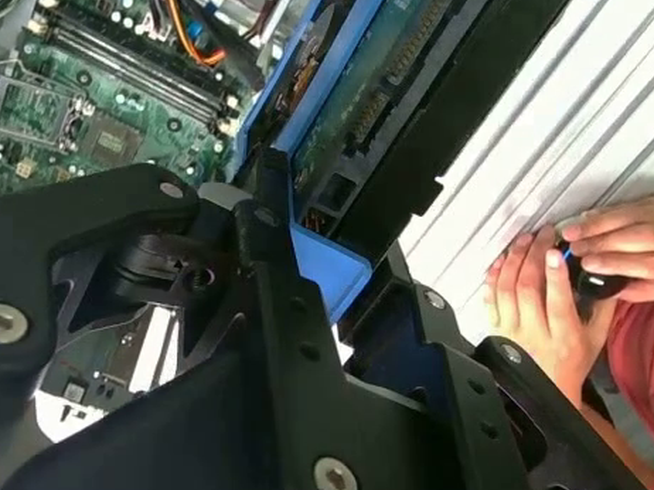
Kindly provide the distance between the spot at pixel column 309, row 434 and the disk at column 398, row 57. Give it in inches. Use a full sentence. Going straight from the spot at pixel column 309, row 434 to the disk at column 398, row 57 covers 3.1 in.
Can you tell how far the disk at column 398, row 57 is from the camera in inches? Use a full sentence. The disk at column 398, row 57 lies at roughly 4.5 in from the camera.
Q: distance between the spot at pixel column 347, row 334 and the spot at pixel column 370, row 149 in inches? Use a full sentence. In the real scene, the spot at pixel column 347, row 334 and the spot at pixel column 370, row 149 are separated by 1.7 in, point to point.
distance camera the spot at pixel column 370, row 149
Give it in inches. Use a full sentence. From where the picture was taken, the spot at pixel column 370, row 149 is about 4.8 in away.
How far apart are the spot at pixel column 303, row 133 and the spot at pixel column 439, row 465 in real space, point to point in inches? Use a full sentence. distance from the spot at pixel column 303, row 133 to the spot at pixel column 439, row 465 is roughly 3.7 in
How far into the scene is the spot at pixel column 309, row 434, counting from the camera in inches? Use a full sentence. Looking through the camera, the spot at pixel column 309, row 434 is about 2.6 in away.
